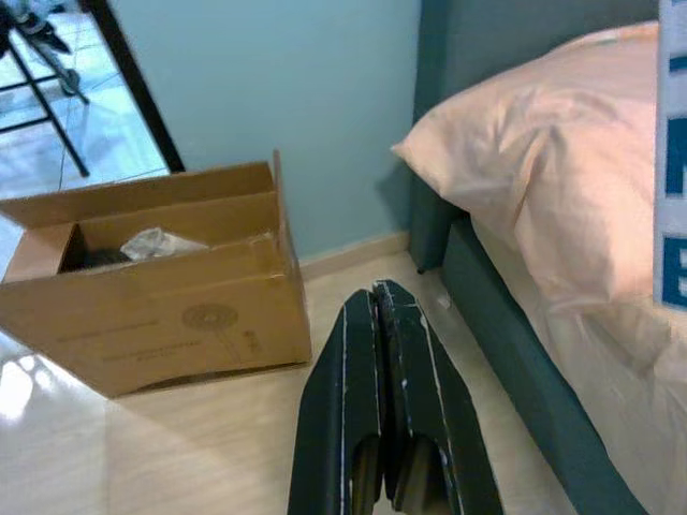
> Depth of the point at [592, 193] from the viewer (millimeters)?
432 millimeters or so.
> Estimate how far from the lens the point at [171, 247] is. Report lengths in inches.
The camera is 30.1 inches from the point at [171, 247].
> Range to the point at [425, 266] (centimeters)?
Its depth is about 98.7 centimeters.
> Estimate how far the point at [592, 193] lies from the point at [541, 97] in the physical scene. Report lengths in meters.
About 0.145 meters.
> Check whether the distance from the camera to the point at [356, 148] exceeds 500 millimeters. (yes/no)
yes
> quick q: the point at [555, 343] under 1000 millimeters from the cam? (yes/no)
yes
